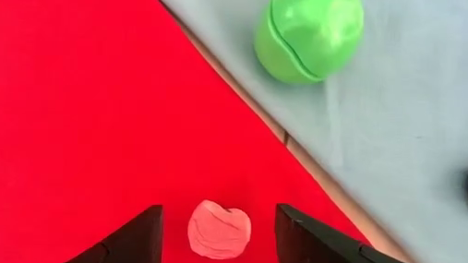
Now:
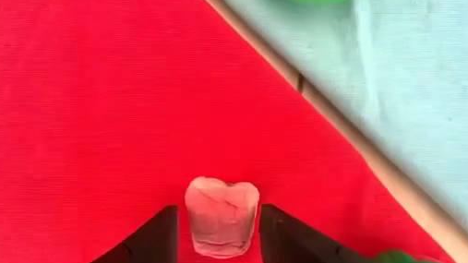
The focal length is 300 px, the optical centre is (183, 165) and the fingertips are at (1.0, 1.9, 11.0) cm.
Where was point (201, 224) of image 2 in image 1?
[205, 234]
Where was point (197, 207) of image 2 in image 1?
[201, 224]
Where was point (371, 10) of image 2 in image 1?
[337, 90]
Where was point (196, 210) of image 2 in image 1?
[201, 224]
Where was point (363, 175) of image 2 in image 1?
[329, 208]
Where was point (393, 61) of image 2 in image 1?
[354, 126]
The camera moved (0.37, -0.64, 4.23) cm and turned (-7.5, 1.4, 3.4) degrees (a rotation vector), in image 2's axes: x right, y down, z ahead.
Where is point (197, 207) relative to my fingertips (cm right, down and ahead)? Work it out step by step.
Match in image 1: (201, 224)
Lens distortion: small
Corrected for the turn = (201, 224) rotated by (7.5, -1.4, -3.4) degrees = (196, 183)
Parallax in y = 183 - 207 = -24 px
Pixels from centre = 183 - 165 = 18 px
Depth = (focal length × move down - pixels from centre × move ahead) / parallax = (300 × (-0.64) - 18 × 4.23) / (-24) = (-192 - 76.14) / (-24) = -268.14 / (-24) = 11.2 cm
Right of the camera = (x - centre x) × depth / focal length = (197 - 183) × 11.2 / 300 = 0.5 cm
Down from the camera = (y - centre y) × depth / focal length = (207 - 165) × 11.2 / 300 = 1.6 cm
Offset = (right, down, depth) - fingertips = (0.5, 1.6, 11.2) - (1.0, 1.9, 11.0) = (-0.5, -0.3, 0.2) cm
If I closed now, would that point be between the fingertips? yes
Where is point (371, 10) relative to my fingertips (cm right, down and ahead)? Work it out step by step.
Match in image 1: (337, 90)
Lens distortion: small
Corrected for the turn = (337, 90) rotated by (7.5, -1.4, -3.4) degrees = (328, 39)
Parallax in x = 328 - 371 = -43 px
Pixels from centre = 328 - 183 = 145 px
Depth = (focal length × move right - pixels from centre × move ahead) / parallax = (300 × 0.37 - 145 × 4.23) / (-43) = (111 - 613.35) / (-43) = -502.35 / (-43) = 11.7 cm
Right of the camera = (x - centre x) × depth / focal length = (371 - 183) × 11.7 / 300 = 7.3 cm
Down from the camera = (y - centre y) × depth / focal length = (10 - 165) × 11.7 / 300 = -6.0 cm
Offset = (right, down, depth) - fingertips = (7.3, -6.0, 11.7) - (1.0, 1.9, 11.0) = (6.3, -7.9, 0.7) cm
If I closed now, would that point be between the fingertips? no
